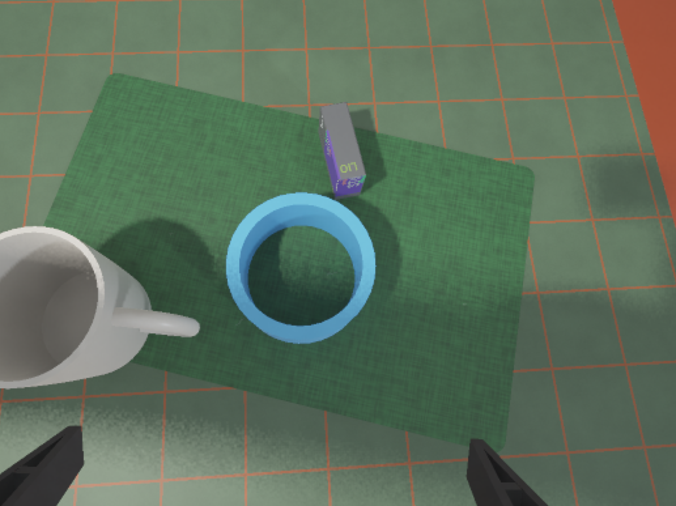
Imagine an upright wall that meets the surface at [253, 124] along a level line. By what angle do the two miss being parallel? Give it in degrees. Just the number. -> 90
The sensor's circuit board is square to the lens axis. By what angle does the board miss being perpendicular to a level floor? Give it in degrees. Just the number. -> 76
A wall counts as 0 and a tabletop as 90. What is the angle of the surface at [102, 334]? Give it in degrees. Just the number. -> 1
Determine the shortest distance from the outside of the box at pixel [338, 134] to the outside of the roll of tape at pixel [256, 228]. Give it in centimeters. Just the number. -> 1.7
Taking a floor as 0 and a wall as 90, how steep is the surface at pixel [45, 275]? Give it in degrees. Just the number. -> 87
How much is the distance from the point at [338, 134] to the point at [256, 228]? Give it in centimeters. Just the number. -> 8.5
